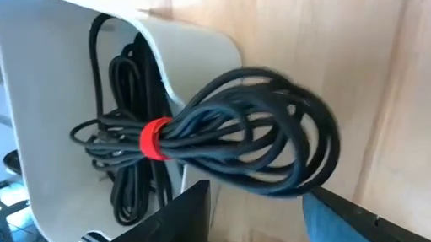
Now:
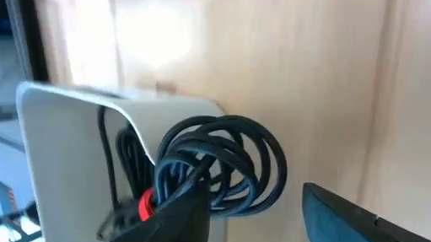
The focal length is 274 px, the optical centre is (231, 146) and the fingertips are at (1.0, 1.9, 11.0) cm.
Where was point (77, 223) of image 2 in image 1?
[63, 159]
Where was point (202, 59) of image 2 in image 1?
out of view
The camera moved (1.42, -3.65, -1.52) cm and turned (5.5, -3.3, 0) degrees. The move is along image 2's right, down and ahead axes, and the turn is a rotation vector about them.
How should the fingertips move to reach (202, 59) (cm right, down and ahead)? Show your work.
In image 1: out of view, so can't triangulate
Depth ≈ 19.7 cm
Right of the camera = (x - centre x) × depth / focal length = (202 - 231) × 19.7 / 274 = -2.1 cm
Down from the camera = (y - centre y) × depth / focal length = (59 - 146) × 19.7 / 274 = -6.3 cm
From the fingertips = (right, down, depth) - fingertips = (-2.1, -6.3, 19.7) - (1.0, 1.9, 11.0) = (-3.1, -8.2, 8.7) cm
If I closed now, would that point be between the fingertips? no
